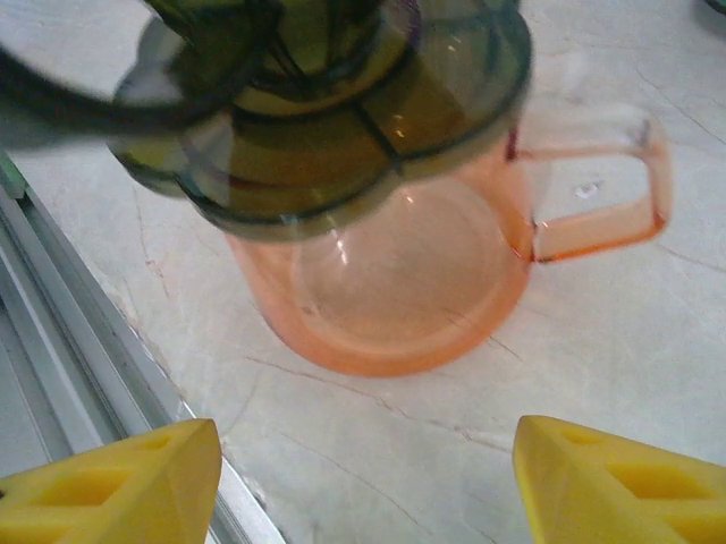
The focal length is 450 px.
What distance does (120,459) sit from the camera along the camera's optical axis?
0.07m

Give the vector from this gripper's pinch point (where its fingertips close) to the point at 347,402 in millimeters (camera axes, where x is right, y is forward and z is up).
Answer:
(-5, 60, -9)

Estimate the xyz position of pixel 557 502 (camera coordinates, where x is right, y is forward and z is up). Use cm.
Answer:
(3.4, 7.4, -3.9)

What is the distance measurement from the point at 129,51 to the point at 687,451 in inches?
14.44

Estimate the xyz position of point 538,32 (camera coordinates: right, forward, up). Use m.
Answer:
(0.088, 0.215, 0.118)

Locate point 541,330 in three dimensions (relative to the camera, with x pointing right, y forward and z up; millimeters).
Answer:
(62, 149, -19)

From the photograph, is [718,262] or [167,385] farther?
[167,385]

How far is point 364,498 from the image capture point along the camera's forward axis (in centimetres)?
13.8

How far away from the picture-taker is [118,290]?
203mm

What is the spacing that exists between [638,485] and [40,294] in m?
0.25

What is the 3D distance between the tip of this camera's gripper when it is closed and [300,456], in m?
0.07

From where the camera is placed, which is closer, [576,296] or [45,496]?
[45,496]

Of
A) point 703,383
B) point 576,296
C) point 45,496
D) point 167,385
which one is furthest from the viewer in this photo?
point 167,385

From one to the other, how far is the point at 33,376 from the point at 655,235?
0.835 feet

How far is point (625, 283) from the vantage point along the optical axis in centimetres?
14.9

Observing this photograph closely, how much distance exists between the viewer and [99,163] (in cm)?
25.1

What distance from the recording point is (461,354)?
5.97 inches

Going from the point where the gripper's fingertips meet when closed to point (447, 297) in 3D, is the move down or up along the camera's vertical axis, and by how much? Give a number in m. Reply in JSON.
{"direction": "up", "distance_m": 0.026}

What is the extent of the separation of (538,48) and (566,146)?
2.49 inches

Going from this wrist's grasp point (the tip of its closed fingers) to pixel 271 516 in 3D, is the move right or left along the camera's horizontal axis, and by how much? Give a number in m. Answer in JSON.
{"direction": "left", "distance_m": 0.029}

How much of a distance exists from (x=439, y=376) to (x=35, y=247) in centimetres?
22.1

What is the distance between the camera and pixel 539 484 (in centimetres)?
8.1

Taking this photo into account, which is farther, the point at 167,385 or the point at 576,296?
the point at 167,385

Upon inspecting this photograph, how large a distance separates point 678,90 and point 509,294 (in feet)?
0.38

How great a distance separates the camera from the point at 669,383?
132 millimetres

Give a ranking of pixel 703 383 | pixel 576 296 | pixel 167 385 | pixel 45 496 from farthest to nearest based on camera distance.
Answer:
pixel 167 385
pixel 576 296
pixel 703 383
pixel 45 496

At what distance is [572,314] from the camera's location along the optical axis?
0.488 feet
